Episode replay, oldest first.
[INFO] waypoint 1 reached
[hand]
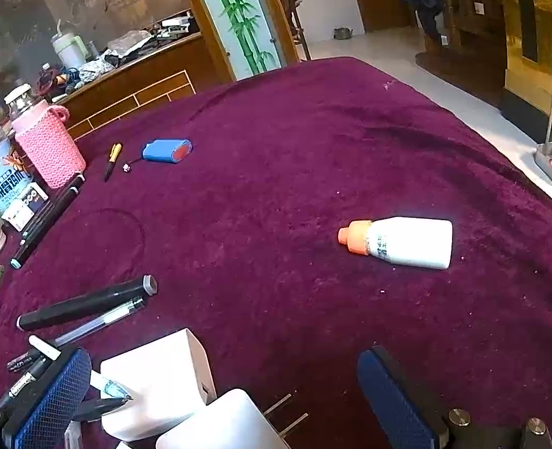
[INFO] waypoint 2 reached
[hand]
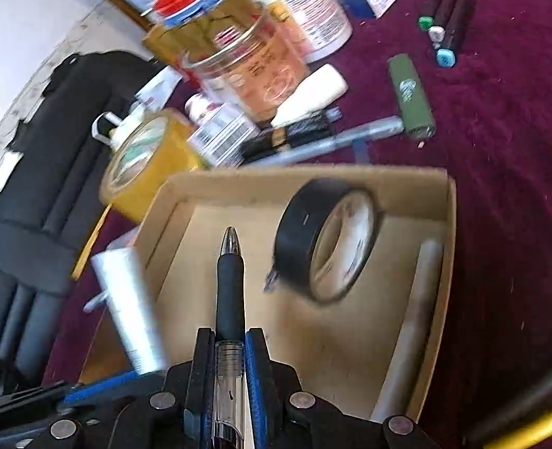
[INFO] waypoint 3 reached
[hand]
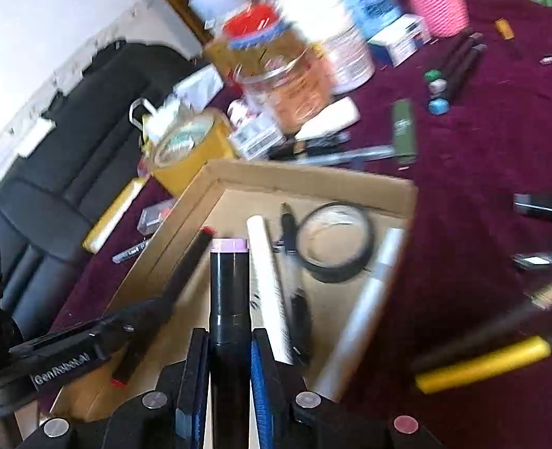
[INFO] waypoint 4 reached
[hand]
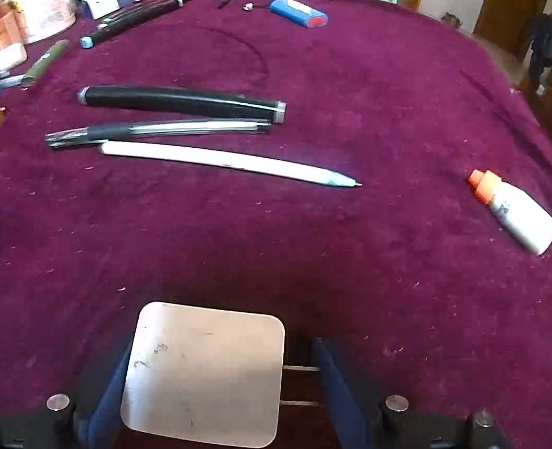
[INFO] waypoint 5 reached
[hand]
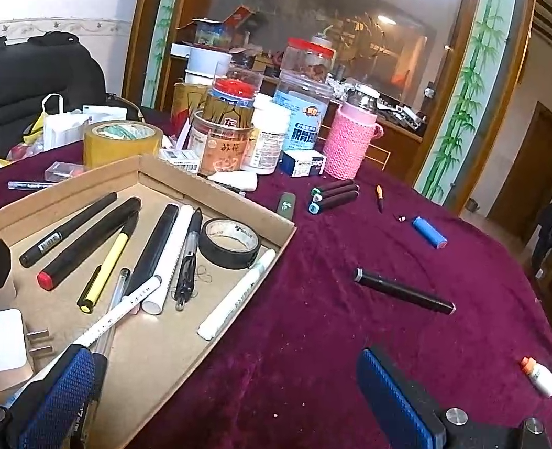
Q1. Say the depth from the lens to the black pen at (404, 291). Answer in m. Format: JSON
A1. {"value_m": 0.336}

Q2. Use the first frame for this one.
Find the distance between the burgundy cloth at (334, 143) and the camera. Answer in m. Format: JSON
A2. {"value_m": 0.309}

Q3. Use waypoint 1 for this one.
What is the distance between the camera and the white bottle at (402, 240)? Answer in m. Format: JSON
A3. {"value_m": 0.172}

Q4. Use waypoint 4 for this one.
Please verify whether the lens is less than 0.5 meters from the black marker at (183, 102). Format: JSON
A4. {"value": true}

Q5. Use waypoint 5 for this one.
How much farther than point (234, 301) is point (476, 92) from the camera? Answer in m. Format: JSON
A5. {"value_m": 0.890}

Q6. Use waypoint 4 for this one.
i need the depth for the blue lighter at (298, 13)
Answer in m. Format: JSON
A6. {"value_m": 0.316}

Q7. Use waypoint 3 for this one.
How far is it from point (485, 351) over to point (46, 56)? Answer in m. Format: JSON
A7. {"value_m": 1.655}

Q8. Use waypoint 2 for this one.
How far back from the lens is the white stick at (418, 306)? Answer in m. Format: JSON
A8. {"value_m": 0.132}

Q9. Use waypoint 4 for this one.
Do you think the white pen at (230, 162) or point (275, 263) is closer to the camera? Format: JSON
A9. {"value": "point (275, 263)"}

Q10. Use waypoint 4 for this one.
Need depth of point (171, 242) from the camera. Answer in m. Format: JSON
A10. {"value_m": 0.142}

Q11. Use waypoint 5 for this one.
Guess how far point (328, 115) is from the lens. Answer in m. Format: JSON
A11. {"value_m": 1.235}

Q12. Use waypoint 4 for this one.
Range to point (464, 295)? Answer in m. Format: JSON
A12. {"value_m": 0.146}

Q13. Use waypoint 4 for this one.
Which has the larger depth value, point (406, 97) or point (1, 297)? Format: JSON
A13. {"value": "point (406, 97)"}

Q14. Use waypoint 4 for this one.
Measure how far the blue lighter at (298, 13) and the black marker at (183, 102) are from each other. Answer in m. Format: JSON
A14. {"value_m": 0.227}

